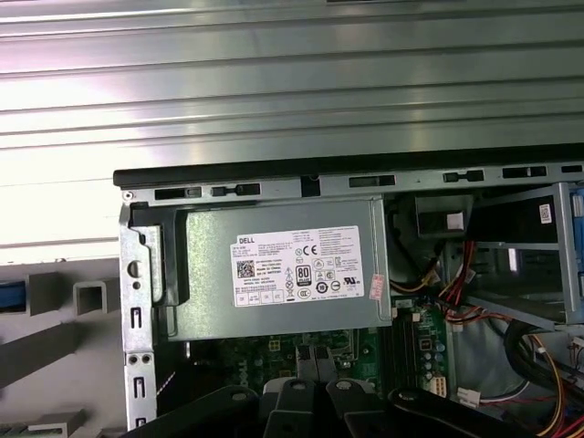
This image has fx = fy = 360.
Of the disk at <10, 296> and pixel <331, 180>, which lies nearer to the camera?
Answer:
That would be pixel <331, 180>.
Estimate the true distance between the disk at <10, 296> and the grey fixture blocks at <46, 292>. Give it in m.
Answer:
Best guess: 0.034 m.
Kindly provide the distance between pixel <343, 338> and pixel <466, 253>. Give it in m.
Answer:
The distance is about 0.138 m.
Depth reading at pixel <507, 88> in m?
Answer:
About 0.390 m from the camera.
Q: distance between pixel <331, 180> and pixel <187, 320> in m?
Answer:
Best guess: 0.118 m.
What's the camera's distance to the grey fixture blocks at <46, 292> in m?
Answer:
About 0.343 m.
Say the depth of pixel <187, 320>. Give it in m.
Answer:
Roughly 0.212 m.
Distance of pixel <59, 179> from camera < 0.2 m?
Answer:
no
